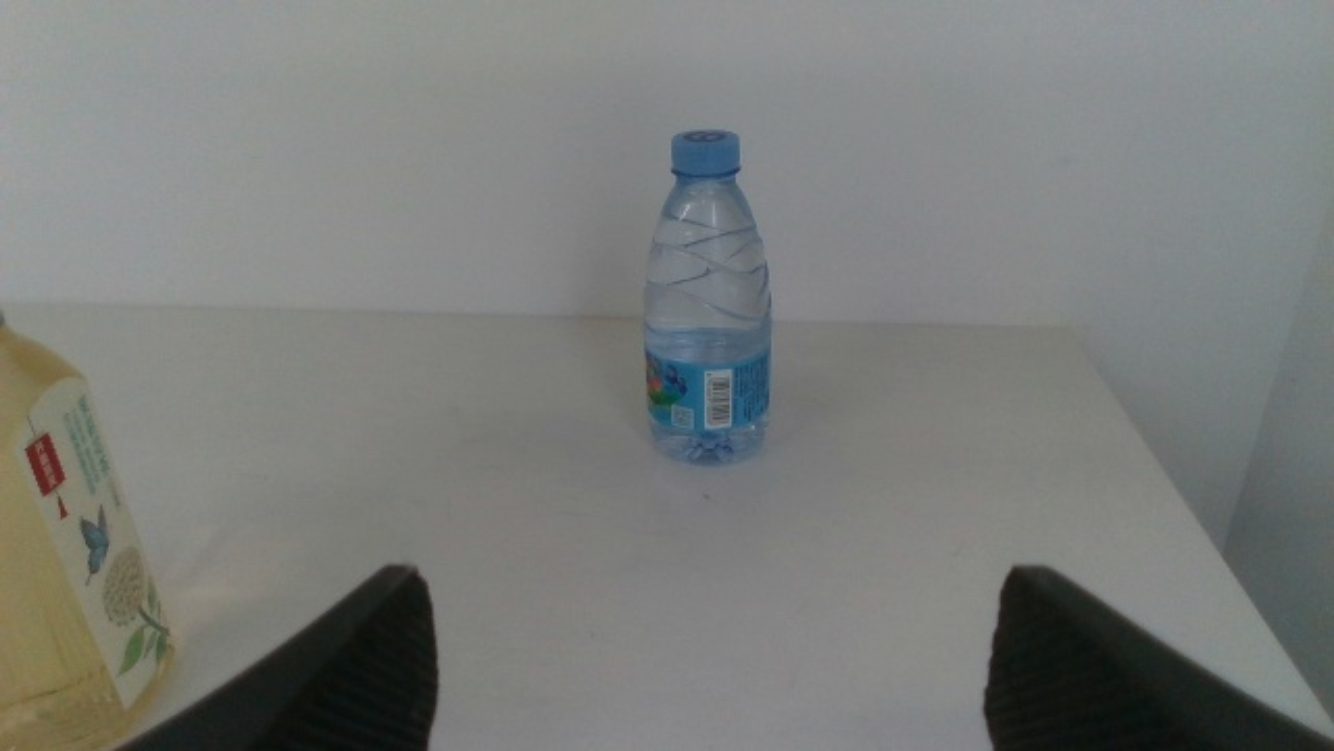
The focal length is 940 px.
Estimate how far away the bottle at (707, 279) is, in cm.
47.3
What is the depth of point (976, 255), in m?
0.63
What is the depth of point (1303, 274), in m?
0.61
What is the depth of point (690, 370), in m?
0.47
